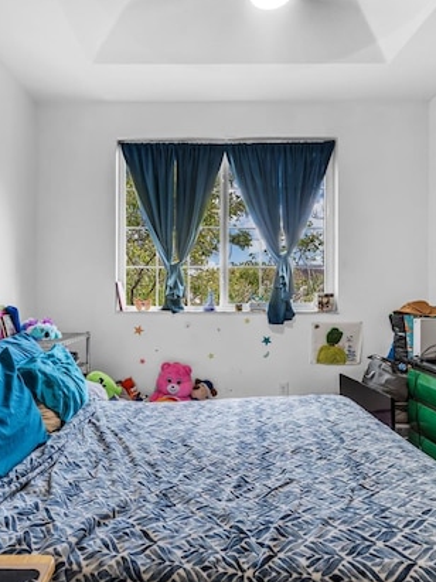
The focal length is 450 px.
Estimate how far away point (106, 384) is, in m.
3.436
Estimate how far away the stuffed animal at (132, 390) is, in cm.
370.5
